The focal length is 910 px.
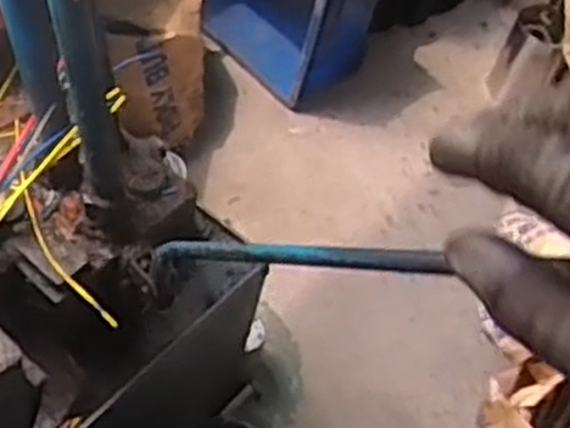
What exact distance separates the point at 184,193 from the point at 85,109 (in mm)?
156

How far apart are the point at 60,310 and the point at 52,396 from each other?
0.222 feet

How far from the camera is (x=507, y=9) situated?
1.600 m

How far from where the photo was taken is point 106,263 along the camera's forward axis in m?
0.703

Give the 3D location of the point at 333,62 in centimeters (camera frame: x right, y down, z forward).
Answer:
(6.3, -21.2, 128.8)

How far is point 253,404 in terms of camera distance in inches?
40.64

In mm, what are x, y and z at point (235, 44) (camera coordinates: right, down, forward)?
(-78, -261, 1392)

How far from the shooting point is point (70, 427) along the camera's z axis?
27.76 inches

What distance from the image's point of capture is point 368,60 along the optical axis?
1.418m

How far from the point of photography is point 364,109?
1.369 meters

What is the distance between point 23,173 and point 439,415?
583 mm

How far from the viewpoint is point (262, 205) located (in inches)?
48.51

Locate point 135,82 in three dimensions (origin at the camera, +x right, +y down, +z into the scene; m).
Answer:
(-0.187, -0.164, 1.113)

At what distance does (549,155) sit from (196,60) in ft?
2.985

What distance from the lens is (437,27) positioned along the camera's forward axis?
1.511 m

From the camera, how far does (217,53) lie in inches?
53.34
